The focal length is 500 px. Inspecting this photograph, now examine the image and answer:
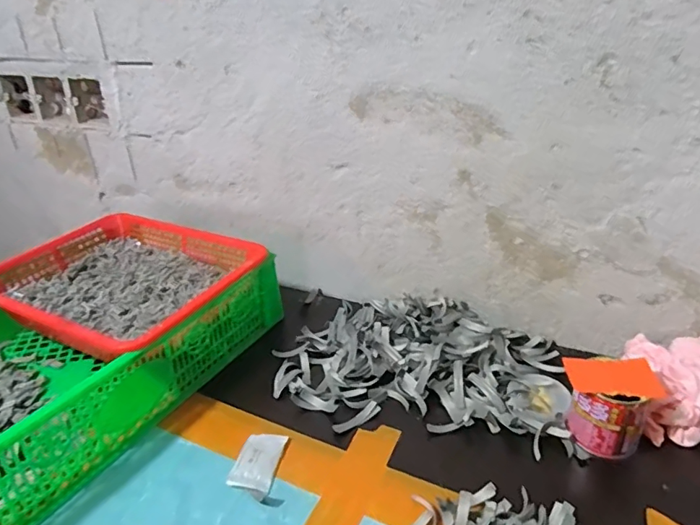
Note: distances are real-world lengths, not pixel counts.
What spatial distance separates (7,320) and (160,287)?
0.182 m

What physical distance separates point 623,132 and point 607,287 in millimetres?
179

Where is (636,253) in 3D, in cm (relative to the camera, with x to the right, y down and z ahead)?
(31.5, -0.9, 53.6)

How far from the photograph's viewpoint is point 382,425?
51.5cm

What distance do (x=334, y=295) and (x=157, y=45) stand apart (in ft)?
1.394

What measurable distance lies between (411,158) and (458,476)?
1.180ft

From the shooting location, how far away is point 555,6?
1.559ft

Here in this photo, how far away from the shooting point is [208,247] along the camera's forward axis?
70.7cm

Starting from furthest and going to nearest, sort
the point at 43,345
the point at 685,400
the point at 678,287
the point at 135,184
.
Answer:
the point at 135,184 > the point at 43,345 > the point at 678,287 > the point at 685,400

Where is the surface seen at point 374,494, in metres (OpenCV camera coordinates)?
(0.023, 0.208, 0.447)

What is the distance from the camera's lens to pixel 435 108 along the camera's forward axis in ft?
1.869

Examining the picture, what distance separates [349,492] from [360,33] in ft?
1.594

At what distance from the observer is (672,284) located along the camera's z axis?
0.534 m

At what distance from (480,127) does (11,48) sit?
0.777m

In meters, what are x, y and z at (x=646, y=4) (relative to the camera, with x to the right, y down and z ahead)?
(0.271, -0.235, 0.444)

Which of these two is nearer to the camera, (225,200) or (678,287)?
(678,287)

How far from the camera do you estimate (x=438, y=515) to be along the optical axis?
0.416 metres

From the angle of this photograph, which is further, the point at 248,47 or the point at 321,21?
the point at 248,47

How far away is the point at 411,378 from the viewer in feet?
1.832

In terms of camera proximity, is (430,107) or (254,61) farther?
(254,61)

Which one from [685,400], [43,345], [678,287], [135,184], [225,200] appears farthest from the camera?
[135,184]

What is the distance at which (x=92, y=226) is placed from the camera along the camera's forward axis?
74.1 cm

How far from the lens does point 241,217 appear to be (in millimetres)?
769
